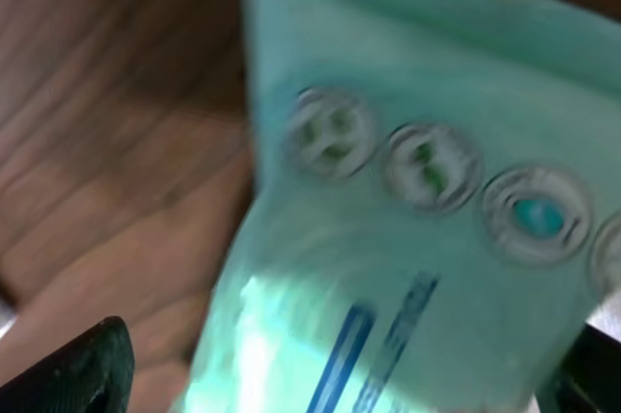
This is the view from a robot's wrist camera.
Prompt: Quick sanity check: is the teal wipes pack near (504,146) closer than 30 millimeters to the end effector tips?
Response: Nope

